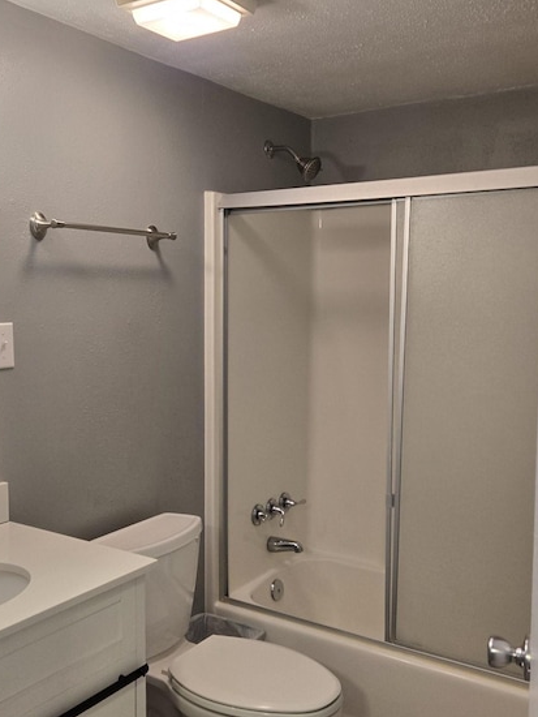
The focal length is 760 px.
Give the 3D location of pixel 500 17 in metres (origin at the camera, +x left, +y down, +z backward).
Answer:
(-0.66, -0.98, -2.24)

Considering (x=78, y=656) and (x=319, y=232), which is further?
(x=319, y=232)

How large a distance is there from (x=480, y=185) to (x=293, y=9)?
2.59 feet

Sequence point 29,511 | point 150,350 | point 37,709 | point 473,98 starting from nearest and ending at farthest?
point 37,709 → point 29,511 → point 150,350 → point 473,98

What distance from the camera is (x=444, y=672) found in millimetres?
2498

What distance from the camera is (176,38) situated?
6.93 feet

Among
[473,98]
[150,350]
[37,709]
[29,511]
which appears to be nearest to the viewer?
[37,709]

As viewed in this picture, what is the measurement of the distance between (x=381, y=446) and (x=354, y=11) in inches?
72.8

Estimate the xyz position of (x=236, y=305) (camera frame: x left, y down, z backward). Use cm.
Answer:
(13, -21, -299)

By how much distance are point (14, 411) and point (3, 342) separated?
0.20 metres

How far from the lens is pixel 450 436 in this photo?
8.46ft

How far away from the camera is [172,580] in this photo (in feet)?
7.61

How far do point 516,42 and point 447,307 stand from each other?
0.85 metres

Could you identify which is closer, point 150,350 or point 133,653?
point 133,653

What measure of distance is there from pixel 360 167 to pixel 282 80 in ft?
2.26

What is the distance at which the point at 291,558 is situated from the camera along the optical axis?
332cm

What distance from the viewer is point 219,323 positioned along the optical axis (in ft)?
9.50

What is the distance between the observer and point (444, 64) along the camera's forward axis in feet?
8.82

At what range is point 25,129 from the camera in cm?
208

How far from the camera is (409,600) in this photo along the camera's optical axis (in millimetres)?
2639

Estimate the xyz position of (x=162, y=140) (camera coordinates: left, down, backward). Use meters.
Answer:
(0.37, -0.76, -2.61)

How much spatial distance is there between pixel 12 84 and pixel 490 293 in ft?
5.18
